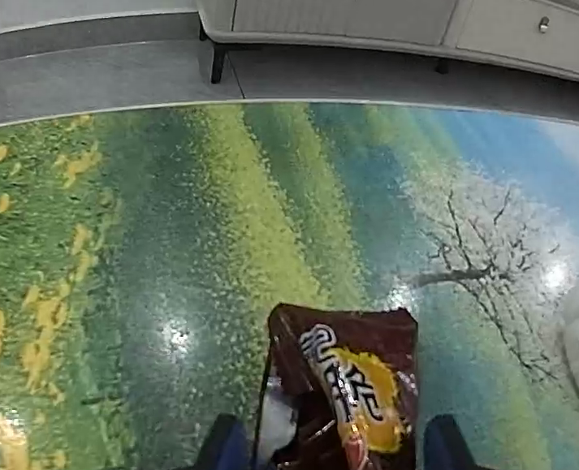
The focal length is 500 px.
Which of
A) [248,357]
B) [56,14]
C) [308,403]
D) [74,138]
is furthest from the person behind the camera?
[56,14]

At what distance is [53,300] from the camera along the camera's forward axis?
0.508 ft

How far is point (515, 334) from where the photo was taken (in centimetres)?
17.1

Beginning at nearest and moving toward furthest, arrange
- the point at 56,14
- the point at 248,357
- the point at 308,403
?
1. the point at 308,403
2. the point at 248,357
3. the point at 56,14

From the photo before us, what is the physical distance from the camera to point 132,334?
151mm

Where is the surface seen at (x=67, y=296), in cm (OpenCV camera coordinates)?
(-7.6, 1.9, 15.7)

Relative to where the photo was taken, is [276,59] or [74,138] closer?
[74,138]

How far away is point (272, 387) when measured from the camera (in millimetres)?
125

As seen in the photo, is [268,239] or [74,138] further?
[74,138]

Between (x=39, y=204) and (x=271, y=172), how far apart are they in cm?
10.0

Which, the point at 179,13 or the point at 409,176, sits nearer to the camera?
the point at 409,176

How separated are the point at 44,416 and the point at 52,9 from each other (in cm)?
143.2

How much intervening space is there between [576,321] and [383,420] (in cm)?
11.8

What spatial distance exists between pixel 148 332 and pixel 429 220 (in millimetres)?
125

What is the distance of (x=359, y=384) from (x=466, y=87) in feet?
4.941

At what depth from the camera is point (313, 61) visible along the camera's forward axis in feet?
4.490

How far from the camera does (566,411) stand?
0.149 metres

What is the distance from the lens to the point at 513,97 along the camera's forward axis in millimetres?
1470

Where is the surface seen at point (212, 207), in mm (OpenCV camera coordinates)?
(-30, -11, 196)

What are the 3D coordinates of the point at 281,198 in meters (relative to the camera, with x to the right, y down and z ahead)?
(-0.003, -0.015, 0.205)

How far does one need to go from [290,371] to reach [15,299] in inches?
3.96

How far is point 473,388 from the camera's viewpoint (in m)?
0.152

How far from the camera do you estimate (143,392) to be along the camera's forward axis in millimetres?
137
